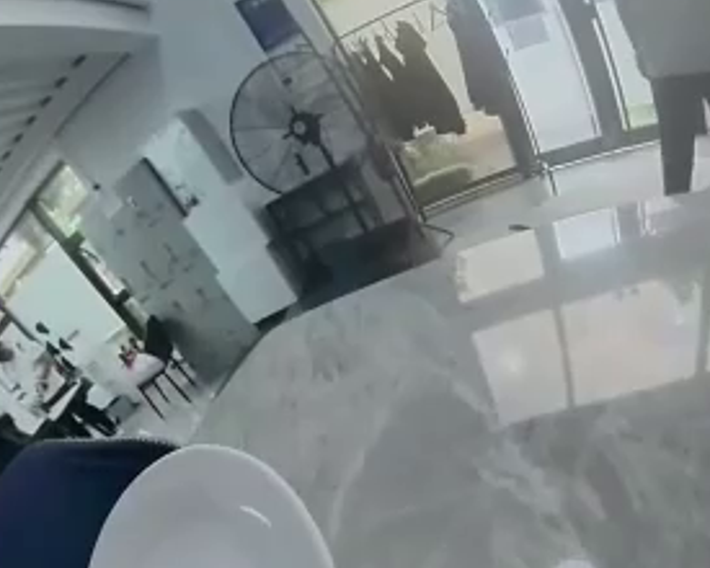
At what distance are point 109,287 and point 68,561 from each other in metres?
4.079

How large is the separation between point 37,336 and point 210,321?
2859 mm

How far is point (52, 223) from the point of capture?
356.4cm

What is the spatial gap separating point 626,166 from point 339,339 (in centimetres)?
321.6

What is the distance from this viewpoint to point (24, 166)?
3.097 metres

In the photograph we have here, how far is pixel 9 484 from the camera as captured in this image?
1.278 feet

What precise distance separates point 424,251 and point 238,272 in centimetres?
138.4

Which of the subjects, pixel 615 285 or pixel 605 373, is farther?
pixel 615 285

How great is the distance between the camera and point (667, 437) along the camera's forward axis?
6.00 inches

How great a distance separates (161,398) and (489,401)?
3841mm

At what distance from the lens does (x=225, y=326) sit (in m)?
3.219

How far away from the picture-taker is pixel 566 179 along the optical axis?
2945 millimetres

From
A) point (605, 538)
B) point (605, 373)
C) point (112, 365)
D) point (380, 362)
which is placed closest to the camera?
point (605, 538)

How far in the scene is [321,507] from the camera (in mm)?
210

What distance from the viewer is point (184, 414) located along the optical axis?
2.884 meters

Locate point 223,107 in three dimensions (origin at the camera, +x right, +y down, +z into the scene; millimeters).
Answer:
(-948, -1378, 2978)

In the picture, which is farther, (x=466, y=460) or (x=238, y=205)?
(x=238, y=205)

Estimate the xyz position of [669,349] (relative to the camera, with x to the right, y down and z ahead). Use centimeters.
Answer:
(19.1, 2.4, 20.3)

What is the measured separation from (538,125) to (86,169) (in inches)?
147.12

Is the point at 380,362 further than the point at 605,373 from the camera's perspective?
Yes

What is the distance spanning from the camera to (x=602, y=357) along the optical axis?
8.74 inches

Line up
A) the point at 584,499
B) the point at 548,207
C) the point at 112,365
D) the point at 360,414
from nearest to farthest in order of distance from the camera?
the point at 584,499 → the point at 360,414 → the point at 548,207 → the point at 112,365

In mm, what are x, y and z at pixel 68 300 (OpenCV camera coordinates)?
(-3180, -41, 3874)
